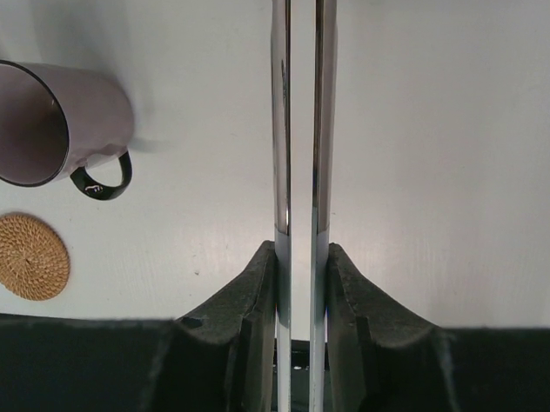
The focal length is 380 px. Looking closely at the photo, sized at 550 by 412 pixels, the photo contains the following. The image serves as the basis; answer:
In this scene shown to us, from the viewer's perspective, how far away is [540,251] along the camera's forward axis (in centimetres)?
30.0

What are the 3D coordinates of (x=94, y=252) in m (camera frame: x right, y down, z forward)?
(-0.188, 0.049, 0.410)

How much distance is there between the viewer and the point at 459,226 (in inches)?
12.22

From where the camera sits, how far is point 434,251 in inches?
12.69

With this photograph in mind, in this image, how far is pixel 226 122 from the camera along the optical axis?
33.3 cm

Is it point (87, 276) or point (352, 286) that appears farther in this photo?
point (87, 276)

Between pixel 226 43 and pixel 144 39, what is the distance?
73 mm

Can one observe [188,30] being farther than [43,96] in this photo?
No

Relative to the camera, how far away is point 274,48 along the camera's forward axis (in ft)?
0.996

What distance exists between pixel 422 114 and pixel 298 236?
0.151 m

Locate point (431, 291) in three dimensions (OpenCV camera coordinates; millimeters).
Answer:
(144, 79, 334)

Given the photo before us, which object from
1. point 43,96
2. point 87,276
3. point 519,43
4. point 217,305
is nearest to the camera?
point 217,305

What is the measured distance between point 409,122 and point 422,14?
8.0 centimetres

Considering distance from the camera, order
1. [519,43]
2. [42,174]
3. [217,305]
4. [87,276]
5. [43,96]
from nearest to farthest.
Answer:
1. [217,305]
2. [519,43]
3. [42,174]
4. [43,96]
5. [87,276]

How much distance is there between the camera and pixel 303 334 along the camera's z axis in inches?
14.44

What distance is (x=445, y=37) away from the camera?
0.889 ft

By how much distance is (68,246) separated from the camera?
41.6cm

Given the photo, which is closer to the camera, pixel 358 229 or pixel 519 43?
pixel 519 43

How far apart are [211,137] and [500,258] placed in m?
0.276

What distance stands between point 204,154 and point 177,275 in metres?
0.133

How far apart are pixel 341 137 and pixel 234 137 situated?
0.094 meters

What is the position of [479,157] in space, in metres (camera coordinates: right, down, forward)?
(0.166, -0.039, 0.290)

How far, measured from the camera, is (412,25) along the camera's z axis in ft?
0.900
